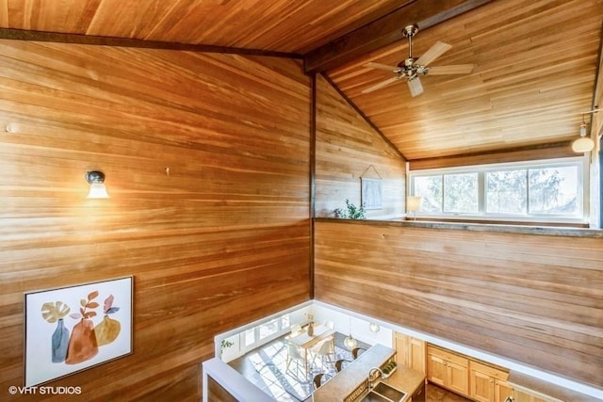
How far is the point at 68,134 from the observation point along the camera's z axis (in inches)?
90.7

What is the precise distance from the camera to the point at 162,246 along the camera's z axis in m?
2.82

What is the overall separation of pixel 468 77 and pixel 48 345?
5646mm

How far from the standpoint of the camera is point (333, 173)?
15.5ft

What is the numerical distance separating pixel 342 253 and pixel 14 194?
338 cm

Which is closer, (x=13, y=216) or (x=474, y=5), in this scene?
(x=13, y=216)

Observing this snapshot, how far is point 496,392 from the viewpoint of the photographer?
496cm

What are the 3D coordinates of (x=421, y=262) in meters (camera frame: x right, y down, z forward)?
(1.36, 0.69, 3.16)

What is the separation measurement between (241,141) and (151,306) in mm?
2045

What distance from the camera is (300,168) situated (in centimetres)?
418

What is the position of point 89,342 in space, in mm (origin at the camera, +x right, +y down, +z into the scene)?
(-1846, 1233, 2439)

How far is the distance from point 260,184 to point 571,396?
3904 millimetres

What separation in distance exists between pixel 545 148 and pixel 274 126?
5.23 m

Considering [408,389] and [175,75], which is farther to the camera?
[408,389]

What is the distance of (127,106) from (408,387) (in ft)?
18.6

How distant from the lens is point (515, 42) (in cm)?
333

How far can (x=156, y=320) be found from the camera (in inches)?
110

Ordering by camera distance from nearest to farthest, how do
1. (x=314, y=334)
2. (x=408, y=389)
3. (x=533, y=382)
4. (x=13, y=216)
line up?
(x=13, y=216), (x=533, y=382), (x=408, y=389), (x=314, y=334)

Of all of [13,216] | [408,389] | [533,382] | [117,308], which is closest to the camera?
[13,216]

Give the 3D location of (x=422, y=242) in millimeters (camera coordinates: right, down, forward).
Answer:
(1368, 468, 3158)

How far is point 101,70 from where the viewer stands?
2461 millimetres

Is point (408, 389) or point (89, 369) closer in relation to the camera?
point (89, 369)

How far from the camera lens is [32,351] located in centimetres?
219
